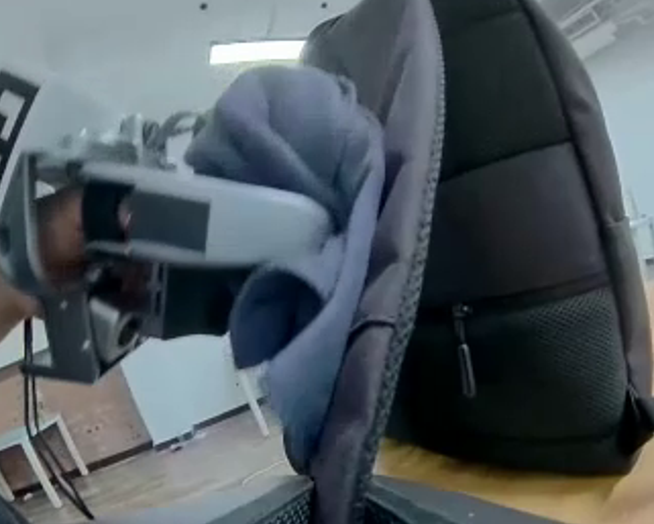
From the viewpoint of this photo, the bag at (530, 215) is 6.5 in away.
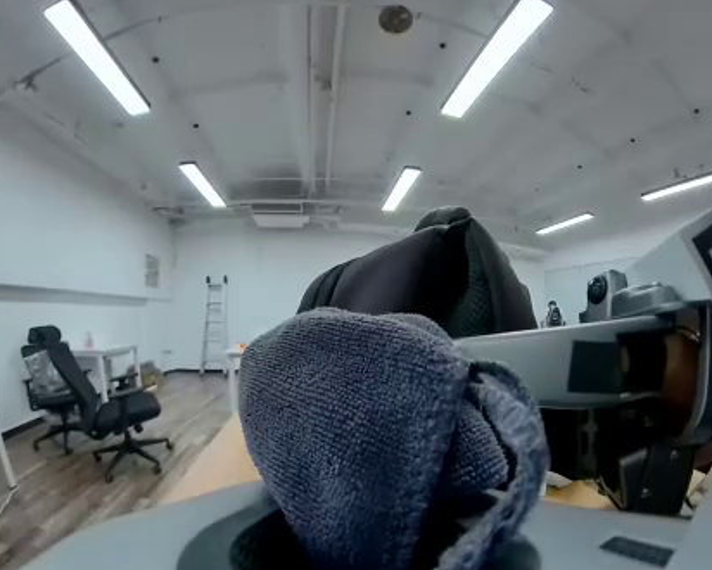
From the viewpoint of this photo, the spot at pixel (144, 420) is 54.1 in away.
